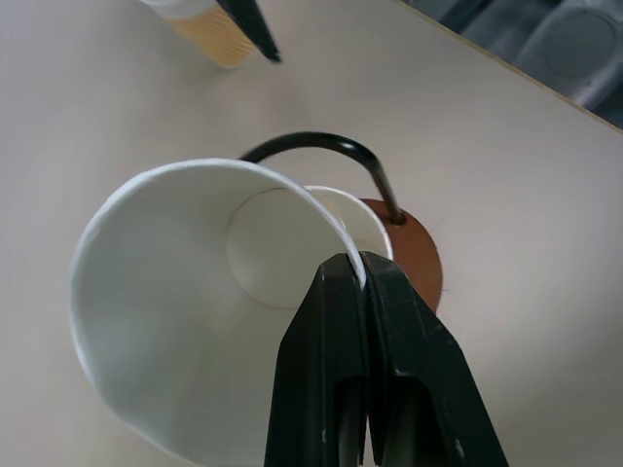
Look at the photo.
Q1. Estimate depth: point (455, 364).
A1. 6.2cm

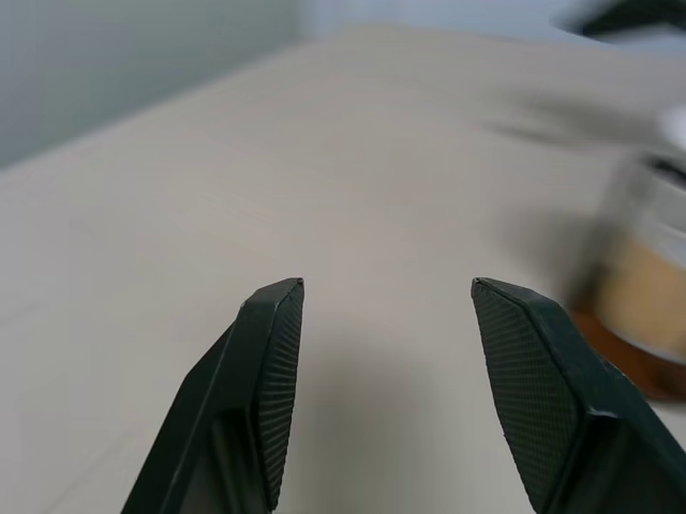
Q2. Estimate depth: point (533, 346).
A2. 6.9cm

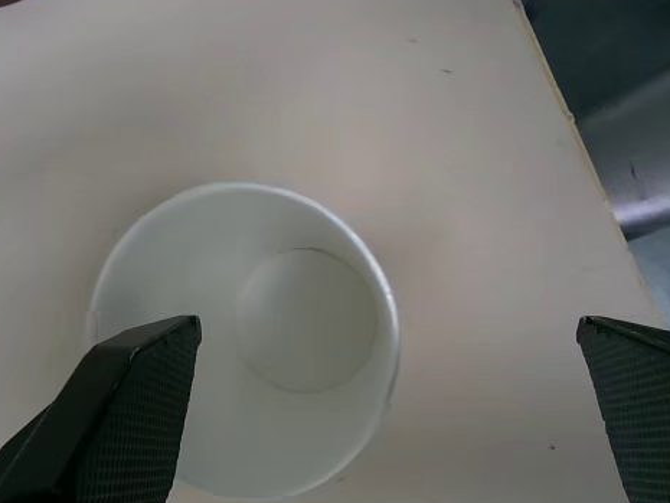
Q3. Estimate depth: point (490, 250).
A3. 21.7cm

